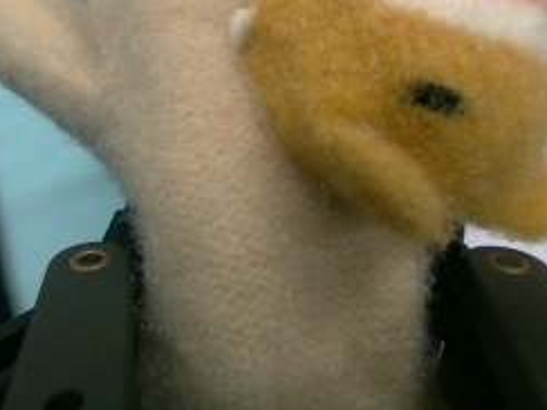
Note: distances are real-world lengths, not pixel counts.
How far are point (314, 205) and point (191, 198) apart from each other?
0.056ft

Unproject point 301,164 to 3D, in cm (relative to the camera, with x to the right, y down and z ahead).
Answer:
(0.4, -0.5, 6.6)

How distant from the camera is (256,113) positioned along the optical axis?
67 millimetres

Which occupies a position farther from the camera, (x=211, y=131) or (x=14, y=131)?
(x=14, y=131)

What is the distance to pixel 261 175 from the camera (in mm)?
67

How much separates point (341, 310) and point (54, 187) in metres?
0.193

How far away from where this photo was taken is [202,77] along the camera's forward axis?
6.7 cm

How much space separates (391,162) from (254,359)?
3.3 centimetres

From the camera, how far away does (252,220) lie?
67 mm

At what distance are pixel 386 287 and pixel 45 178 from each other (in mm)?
200

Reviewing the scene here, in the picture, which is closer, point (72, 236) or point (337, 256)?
point (337, 256)

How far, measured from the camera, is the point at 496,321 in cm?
6.7

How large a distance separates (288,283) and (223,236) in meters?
0.011

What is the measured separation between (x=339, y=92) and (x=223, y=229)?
0.024m

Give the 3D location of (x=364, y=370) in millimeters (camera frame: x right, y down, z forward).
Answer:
(13, 24, 72)

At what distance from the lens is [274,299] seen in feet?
0.225

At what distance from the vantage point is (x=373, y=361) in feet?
0.236

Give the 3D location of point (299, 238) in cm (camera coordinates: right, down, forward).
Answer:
(0.3, 0.5, 6.8)

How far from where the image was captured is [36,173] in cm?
22.6

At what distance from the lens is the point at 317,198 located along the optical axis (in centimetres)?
6.7

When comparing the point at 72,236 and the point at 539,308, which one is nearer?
the point at 539,308
